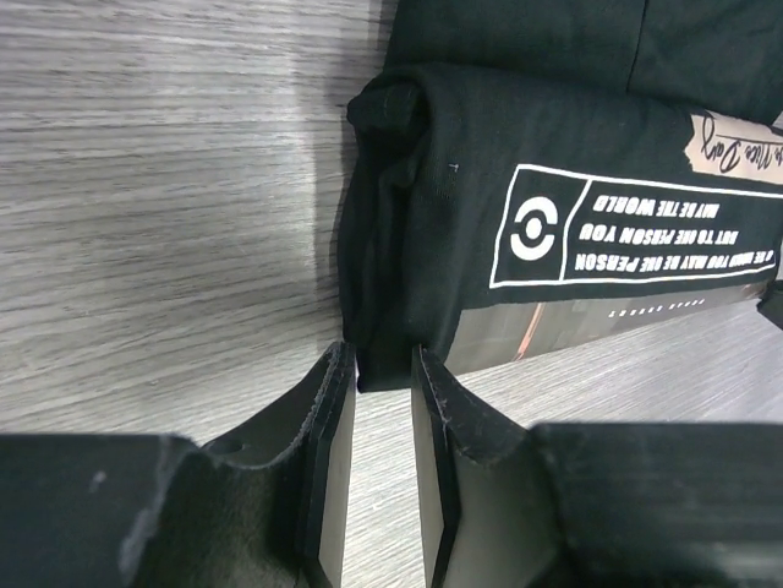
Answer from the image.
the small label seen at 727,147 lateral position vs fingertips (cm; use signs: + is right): +13
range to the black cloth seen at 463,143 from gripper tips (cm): 7
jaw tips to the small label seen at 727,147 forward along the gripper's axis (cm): 8
